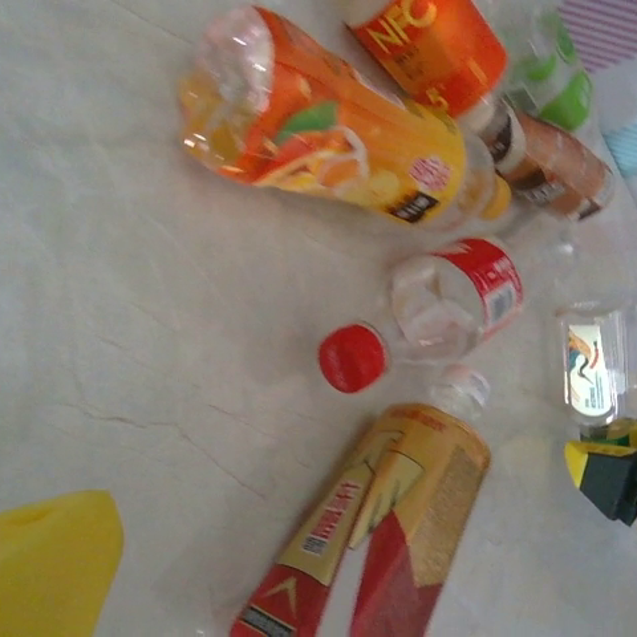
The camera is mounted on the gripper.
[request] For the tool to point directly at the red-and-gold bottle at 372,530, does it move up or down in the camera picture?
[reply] down
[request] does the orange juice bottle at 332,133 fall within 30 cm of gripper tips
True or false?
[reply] true
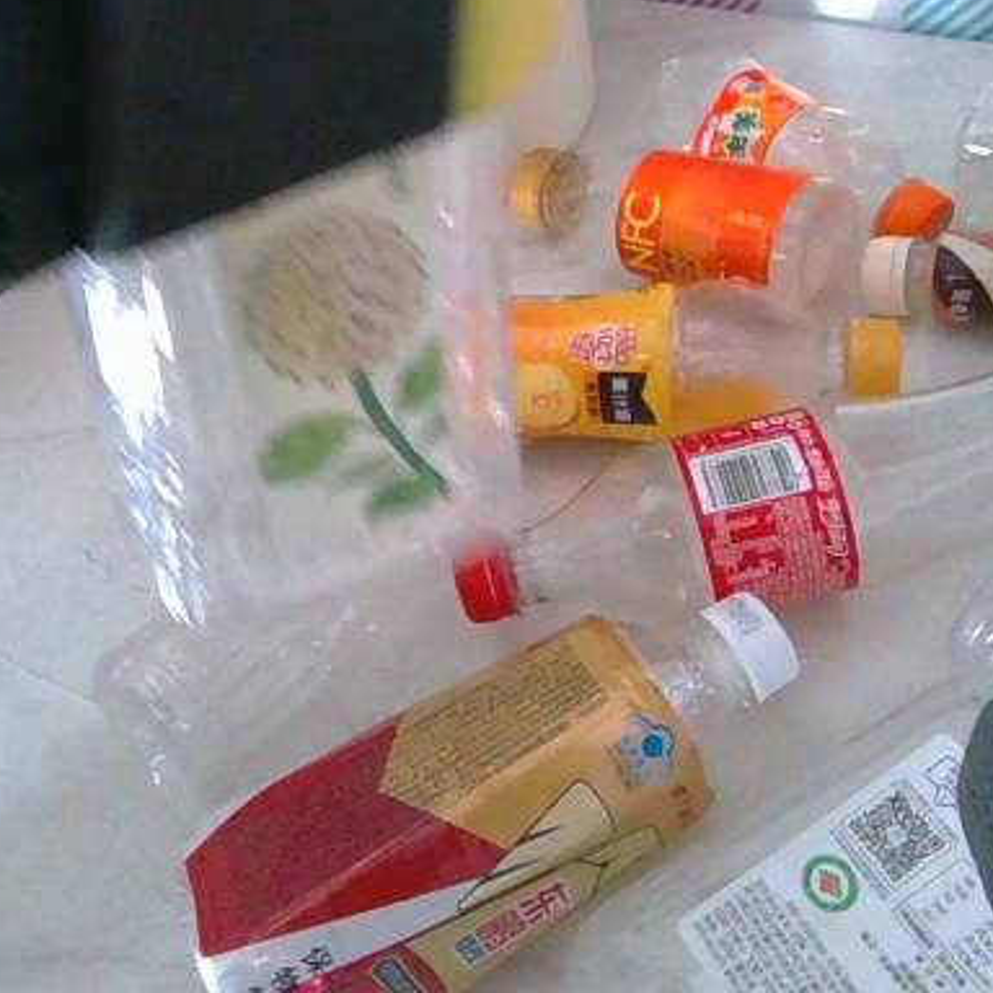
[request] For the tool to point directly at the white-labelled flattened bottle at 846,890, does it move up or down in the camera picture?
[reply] down
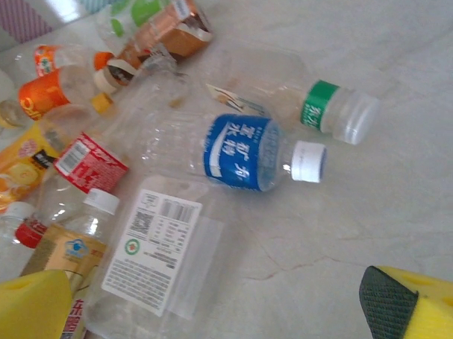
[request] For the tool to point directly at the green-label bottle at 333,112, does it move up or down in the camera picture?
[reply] up
